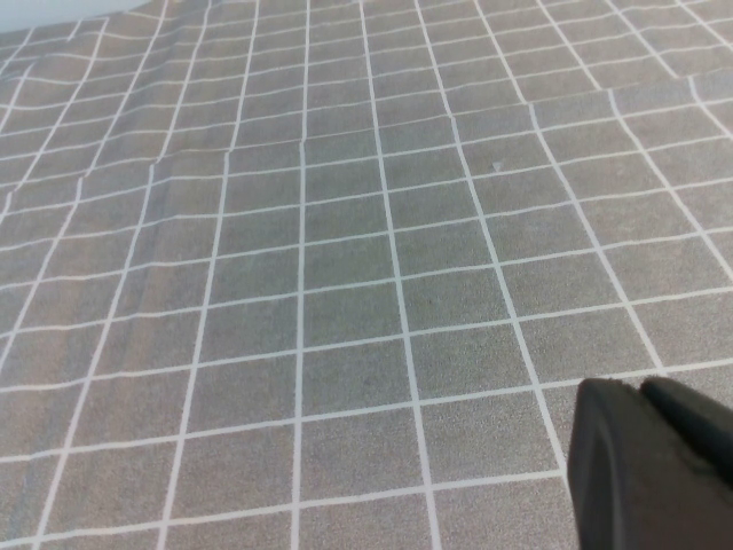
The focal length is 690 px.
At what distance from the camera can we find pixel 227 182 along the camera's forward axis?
1.497 ft

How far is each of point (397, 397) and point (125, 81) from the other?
0.43m

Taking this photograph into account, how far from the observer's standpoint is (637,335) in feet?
1.04

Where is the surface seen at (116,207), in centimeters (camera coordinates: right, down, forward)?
(-15.9, -5.4, 45.2)

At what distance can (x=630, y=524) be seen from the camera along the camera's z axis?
0.07 metres

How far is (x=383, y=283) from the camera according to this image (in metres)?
0.36

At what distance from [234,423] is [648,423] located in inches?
9.43

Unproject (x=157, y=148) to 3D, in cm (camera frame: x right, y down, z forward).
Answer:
(-14.8, -10.3, 50.4)

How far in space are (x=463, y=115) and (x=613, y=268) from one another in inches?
7.10

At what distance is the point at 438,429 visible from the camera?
0.29m

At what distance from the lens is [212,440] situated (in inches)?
12.02

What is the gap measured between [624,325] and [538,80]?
0.25 metres

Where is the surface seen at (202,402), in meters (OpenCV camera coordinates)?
(-0.074, 0.052, 0.322)

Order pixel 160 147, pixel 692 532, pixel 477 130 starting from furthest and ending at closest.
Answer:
pixel 160 147 → pixel 477 130 → pixel 692 532

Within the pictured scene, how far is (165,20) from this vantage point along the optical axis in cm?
69.5

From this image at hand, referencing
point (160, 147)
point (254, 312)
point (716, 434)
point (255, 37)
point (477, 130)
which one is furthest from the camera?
point (255, 37)

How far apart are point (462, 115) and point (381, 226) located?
13.1 centimetres

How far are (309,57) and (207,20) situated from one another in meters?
0.15

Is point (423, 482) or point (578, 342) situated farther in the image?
point (578, 342)

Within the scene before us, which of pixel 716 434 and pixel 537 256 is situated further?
pixel 537 256

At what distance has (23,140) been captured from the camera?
538 millimetres

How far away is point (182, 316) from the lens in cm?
36.6

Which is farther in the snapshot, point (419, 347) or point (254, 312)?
point (254, 312)
